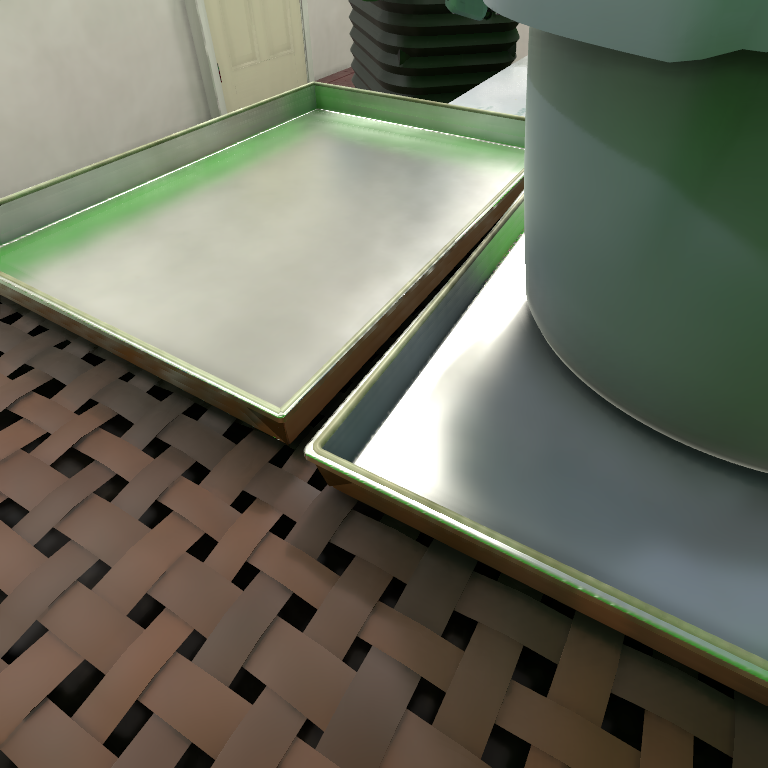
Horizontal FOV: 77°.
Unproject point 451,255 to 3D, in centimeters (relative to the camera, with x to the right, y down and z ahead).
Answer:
(4.1, -7.8, 29.2)

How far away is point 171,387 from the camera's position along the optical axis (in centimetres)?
23.8

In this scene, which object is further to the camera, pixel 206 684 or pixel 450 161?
pixel 450 161

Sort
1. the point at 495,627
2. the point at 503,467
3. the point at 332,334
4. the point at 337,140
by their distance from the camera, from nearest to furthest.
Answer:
1. the point at 495,627
2. the point at 503,467
3. the point at 332,334
4. the point at 337,140

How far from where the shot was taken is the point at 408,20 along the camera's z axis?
93.7cm

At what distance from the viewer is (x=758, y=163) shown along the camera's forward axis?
12.3cm

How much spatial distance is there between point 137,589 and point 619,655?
16.1 cm

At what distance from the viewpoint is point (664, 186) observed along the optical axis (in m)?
0.14

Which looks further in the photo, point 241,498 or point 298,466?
point 241,498

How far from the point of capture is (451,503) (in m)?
0.19

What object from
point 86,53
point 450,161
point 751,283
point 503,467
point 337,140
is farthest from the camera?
point 86,53

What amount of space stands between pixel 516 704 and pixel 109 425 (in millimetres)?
231

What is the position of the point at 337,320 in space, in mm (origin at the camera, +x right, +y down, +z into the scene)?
(-26, -35, 268)

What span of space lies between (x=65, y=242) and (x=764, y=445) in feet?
1.33

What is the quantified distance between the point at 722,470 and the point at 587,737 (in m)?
0.12

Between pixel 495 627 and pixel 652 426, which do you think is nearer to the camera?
pixel 495 627

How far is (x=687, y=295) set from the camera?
15.1cm

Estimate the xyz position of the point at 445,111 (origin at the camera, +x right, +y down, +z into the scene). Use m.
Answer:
(0.060, -0.266, 0.472)

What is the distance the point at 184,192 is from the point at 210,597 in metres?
0.33

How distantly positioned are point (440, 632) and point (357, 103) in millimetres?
522

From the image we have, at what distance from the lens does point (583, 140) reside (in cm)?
16.1

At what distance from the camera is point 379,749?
0.14m

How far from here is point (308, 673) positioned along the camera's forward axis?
5.84 inches
